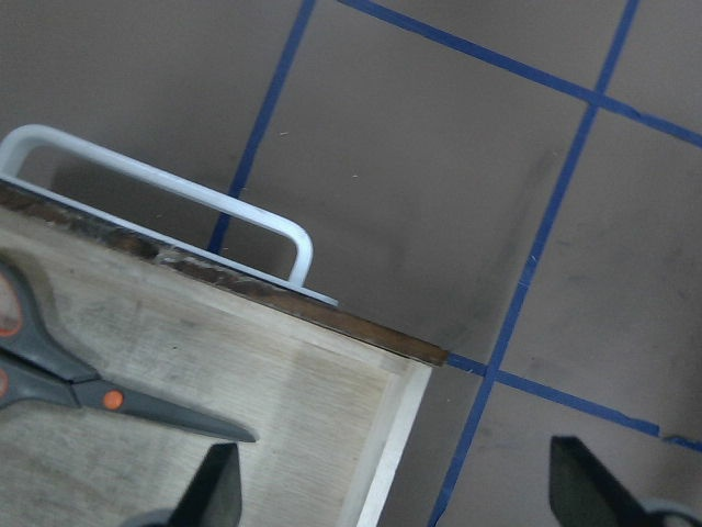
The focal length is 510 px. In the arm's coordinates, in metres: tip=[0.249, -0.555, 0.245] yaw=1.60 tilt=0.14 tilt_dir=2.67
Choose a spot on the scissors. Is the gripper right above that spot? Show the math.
Scissors: pixel (37, 370)
Where the gripper would land: (360, 369)
Gap right in the image ≈ -0.176 m
Gap up in the image ≈ 0.006 m
Image right, in the arm's axes = (cos(yaw), sin(yaw)) = (cos(1.60), sin(1.60)) = (-0.029, 1.000)
Image up, in the arm's axes = (-sin(yaw), cos(yaw)) = (-1.000, -0.029)
Move = gap right × image right + gap up × image up = -0.176 × (-0.029, 1.000) + 0.006 × (-1.000, -0.029) = (-0.001, -0.176) m
New position = tip + move = (0.249, -0.555) + (-0.001, -0.176) = (0.248, -0.731) m
Distance to move = √((-0.001)² + (-0.176)²) = 0.176 m
Lined up (within 0.02 m)? 0.176 ≥ 0.02, so no
